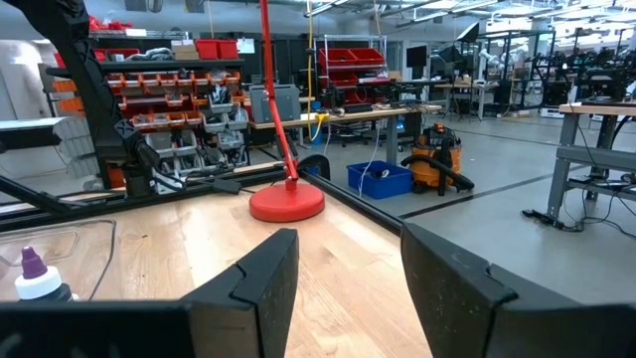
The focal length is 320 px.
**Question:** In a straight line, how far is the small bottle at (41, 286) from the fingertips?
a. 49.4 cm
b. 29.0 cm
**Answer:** b

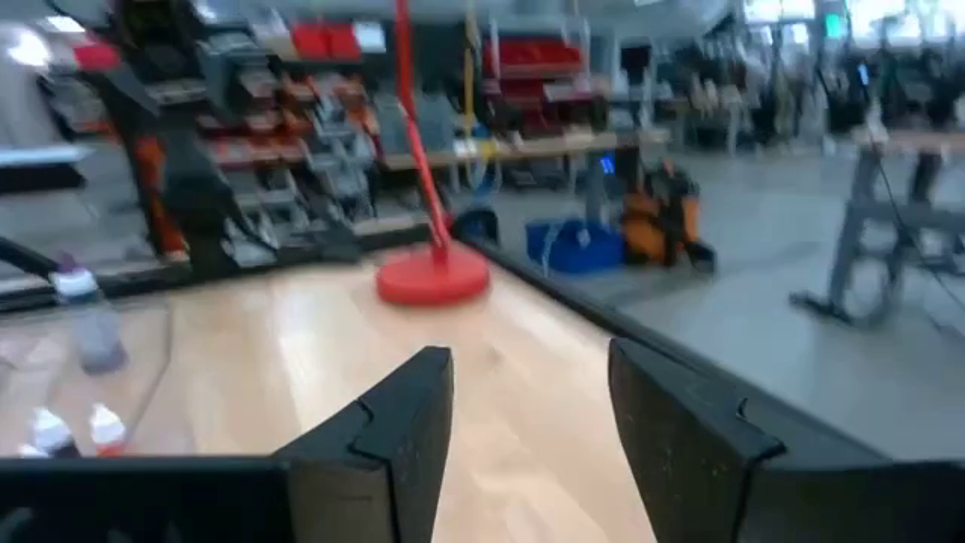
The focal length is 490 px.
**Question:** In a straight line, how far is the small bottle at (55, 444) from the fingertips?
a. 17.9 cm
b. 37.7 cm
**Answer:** b

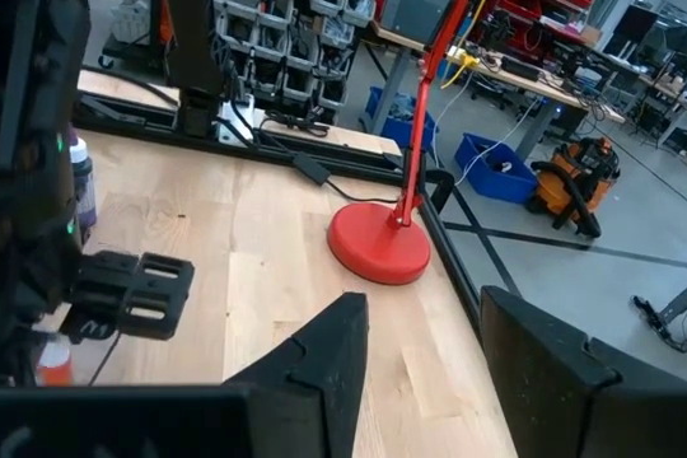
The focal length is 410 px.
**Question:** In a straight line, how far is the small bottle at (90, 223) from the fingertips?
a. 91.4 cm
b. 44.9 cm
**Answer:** b

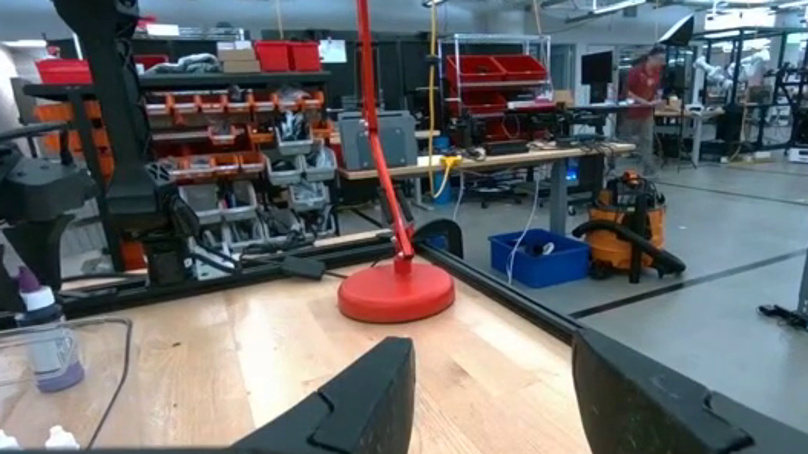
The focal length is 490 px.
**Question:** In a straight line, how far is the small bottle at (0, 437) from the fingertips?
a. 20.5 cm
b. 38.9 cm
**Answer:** b

